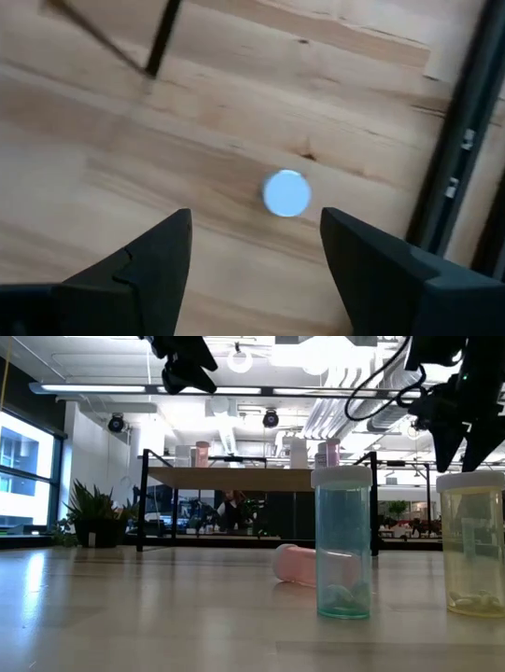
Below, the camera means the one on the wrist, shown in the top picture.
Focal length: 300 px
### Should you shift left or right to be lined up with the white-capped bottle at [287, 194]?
right

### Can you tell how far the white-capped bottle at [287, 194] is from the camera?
approx. 18.1 centimetres

